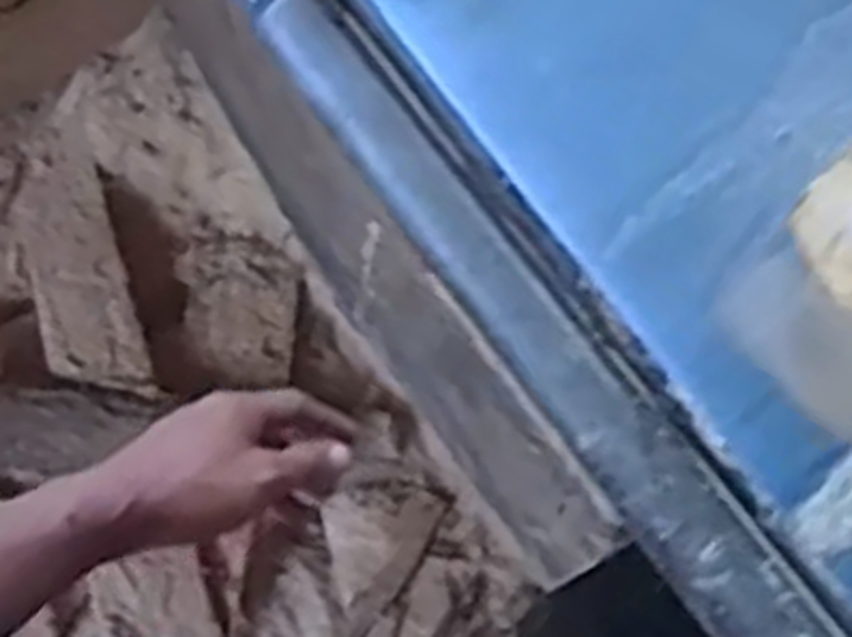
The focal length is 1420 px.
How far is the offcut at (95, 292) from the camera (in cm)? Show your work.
Endpoints: (43, 158), (103, 388)
Physical size ≈ 24.8 cm
Apparent size = √((103 − 43)² + (388 − 158)²) = 238 px
Distance from the camera = focal length × physical size / apparent size = 1420 × 24.8 / 238 = 148.0 cm
